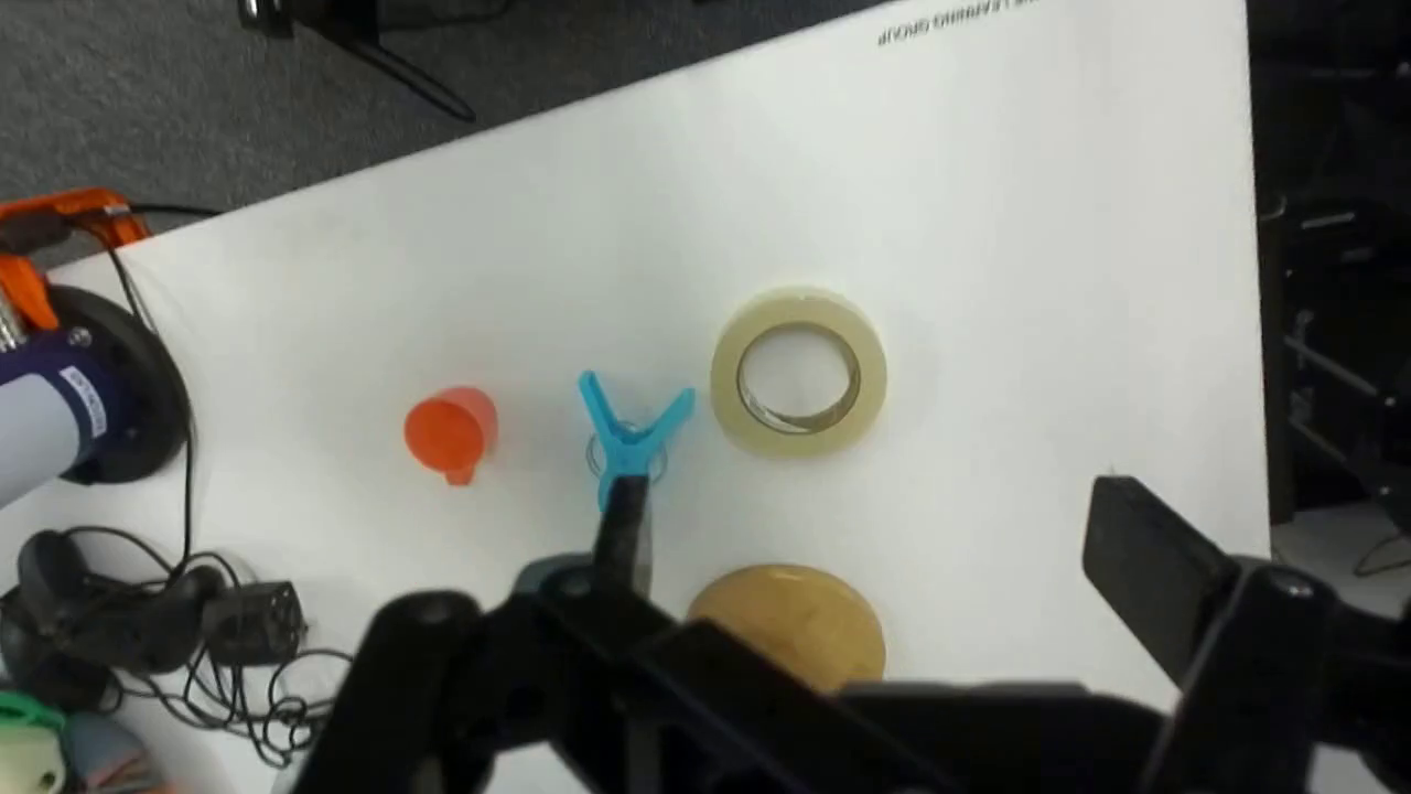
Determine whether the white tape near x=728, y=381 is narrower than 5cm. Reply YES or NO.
NO
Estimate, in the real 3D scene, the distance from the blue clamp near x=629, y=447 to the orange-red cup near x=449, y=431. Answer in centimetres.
~12.4cm
